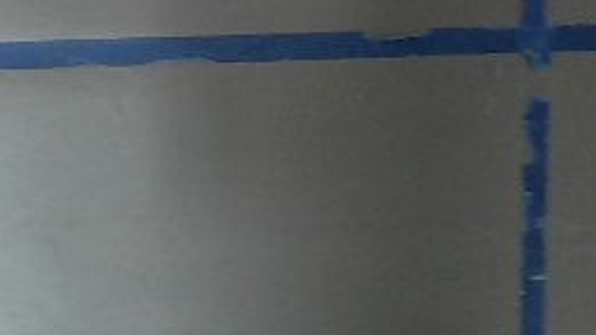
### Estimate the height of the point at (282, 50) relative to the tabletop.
~0.000 meters

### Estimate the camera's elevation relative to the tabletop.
~0.405 meters

